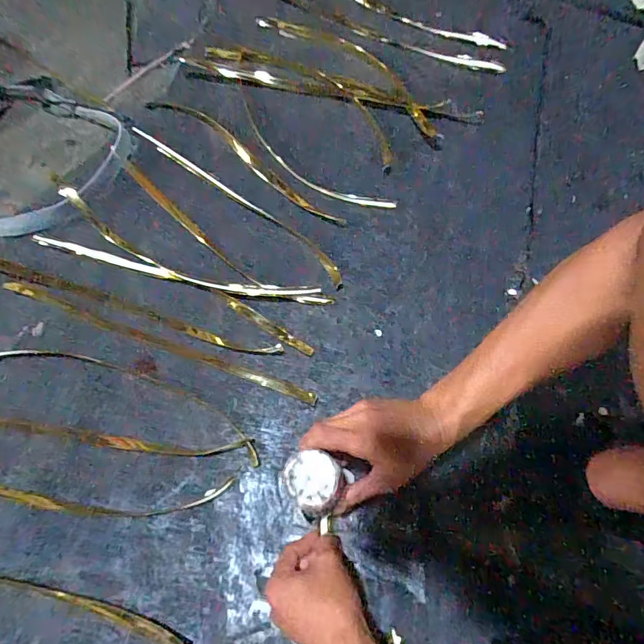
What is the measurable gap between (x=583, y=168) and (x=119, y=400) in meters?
0.85

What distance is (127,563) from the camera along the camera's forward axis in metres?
0.47

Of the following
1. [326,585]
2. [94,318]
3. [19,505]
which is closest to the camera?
[326,585]

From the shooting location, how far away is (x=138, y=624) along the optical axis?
0.44 m

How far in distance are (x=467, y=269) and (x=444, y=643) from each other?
468 mm

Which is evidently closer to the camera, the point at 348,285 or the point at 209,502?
the point at 209,502

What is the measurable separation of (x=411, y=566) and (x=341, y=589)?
13.5cm

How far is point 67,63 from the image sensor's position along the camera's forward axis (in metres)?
0.88

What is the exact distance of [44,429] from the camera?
0.53 m

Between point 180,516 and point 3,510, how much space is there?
0.20m

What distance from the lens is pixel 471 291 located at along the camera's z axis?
0.63 metres

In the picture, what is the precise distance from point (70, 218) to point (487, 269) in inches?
25.65

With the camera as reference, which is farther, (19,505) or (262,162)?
(262,162)

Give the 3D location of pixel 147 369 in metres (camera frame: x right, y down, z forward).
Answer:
(-0.237, 0.065, 0.575)

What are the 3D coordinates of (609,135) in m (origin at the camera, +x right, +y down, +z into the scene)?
(0.497, -0.323, 0.732)

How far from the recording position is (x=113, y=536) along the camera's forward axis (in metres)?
0.48

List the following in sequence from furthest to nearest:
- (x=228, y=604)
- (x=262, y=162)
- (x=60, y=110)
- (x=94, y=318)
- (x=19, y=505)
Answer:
(x=60, y=110) → (x=262, y=162) → (x=94, y=318) → (x=19, y=505) → (x=228, y=604)

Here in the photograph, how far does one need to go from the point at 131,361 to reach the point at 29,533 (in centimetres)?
22.2

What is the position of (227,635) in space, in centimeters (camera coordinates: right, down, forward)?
(-9.7, 32.0, 43.1)

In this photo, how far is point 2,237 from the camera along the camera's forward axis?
2.152ft

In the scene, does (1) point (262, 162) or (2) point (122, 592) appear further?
(1) point (262, 162)

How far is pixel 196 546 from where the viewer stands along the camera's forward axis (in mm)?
476

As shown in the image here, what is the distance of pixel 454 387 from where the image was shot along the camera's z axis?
0.41 m
